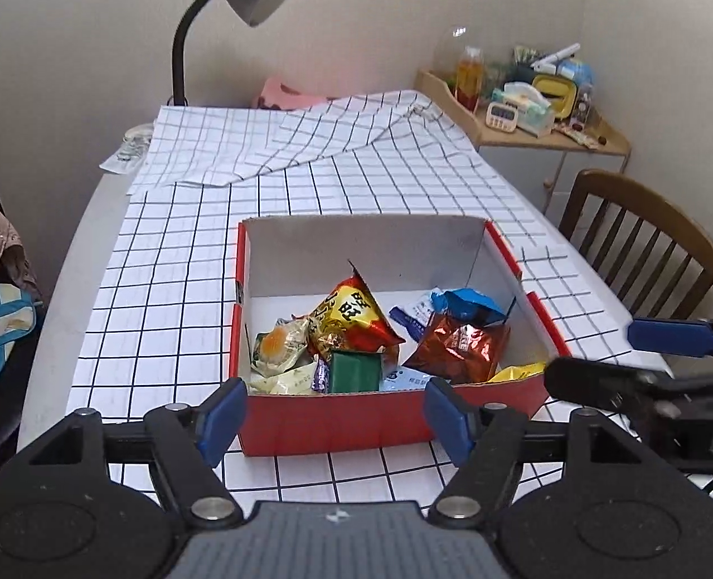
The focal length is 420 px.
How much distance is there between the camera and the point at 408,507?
0.061 metres

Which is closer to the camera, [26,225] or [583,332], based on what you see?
[583,332]

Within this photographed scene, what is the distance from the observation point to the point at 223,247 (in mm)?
550

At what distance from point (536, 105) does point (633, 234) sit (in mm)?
411

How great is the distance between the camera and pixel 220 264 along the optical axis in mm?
523

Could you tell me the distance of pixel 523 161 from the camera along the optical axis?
94.8 centimetres

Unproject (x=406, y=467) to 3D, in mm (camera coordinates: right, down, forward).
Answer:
(46, 160, 352)

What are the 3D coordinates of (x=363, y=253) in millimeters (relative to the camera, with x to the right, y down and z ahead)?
(8, -41, 471)

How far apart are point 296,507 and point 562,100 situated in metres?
1.304

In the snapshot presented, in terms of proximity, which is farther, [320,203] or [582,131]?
[582,131]

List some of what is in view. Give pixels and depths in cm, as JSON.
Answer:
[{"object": "green block", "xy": [355, 371], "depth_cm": 38.1}, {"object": "copper-brown bag", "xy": [458, 346], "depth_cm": 38.9}, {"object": "red box", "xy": [341, 427], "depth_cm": 31.6}, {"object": "pale wrapped pastry", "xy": [277, 346], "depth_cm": 39.6}, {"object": "blue bag", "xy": [466, 305], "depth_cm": 40.4}, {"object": "checked tablecloth", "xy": [174, 271], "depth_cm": 50.3}]

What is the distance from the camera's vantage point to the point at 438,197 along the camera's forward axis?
0.706 meters

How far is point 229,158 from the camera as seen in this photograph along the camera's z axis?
0.724 meters

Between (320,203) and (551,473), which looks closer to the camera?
(551,473)

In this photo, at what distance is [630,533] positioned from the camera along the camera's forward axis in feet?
0.153

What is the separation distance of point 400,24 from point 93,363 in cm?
105.3

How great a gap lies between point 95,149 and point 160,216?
1.891ft

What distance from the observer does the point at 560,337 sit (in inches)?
13.33
